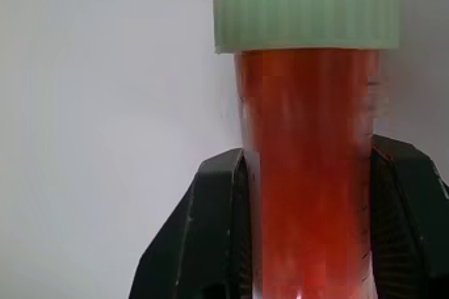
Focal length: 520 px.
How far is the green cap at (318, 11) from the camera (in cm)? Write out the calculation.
Physical span: about 3.0 cm
Edges: (215, 13), (399, 10)
Span in the image = sqrt((399 - 215)^2 + (13 - 10)^2) = 184 px
Distance from the camera = focal length * physical span / span in the image = 520 * 3.0 / 184 = 8.5 cm
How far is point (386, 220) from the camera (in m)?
0.084
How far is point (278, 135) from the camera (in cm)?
8.6
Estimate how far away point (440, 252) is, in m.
0.067
